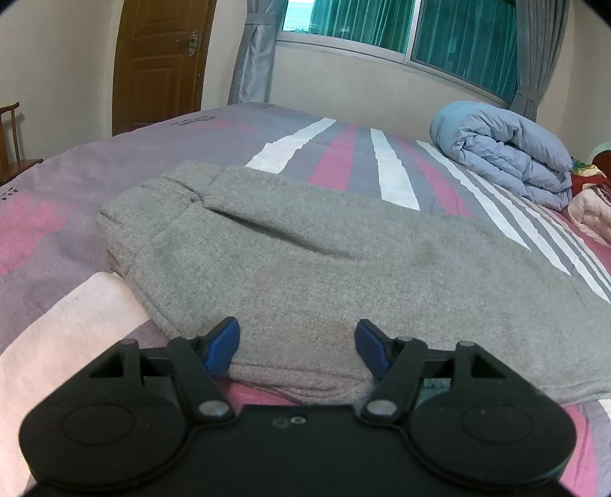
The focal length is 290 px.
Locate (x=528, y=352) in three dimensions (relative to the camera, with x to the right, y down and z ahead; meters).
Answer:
(0.156, 0.063, 0.138)

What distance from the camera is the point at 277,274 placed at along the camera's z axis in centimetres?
16.6

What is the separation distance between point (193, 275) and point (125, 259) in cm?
4.1

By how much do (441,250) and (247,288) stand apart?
0.543 feet

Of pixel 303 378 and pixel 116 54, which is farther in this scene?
pixel 116 54

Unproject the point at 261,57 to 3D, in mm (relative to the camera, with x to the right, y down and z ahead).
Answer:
(-197, -1057, 1214)

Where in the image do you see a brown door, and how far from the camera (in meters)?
[160, 64], 1.290 meters

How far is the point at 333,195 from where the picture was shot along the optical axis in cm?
25.8

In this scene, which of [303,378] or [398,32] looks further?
[398,32]

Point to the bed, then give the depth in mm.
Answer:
(114, 161), 327 mm

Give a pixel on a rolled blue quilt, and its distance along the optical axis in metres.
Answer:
(508, 152), 0.683 metres

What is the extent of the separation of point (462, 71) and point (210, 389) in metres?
1.921

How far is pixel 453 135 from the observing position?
73.9 cm

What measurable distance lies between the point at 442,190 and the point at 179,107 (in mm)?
1628

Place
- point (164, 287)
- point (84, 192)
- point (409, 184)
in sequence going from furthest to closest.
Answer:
point (409, 184) > point (84, 192) > point (164, 287)

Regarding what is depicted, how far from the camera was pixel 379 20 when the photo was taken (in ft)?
3.807

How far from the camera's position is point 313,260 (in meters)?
0.183

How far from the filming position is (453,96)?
4.250ft

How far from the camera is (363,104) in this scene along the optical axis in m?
1.410

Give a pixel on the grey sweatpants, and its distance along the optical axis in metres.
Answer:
(313, 263), 0.181 metres

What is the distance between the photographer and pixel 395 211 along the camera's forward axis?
267mm

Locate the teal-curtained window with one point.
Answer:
[438,34]
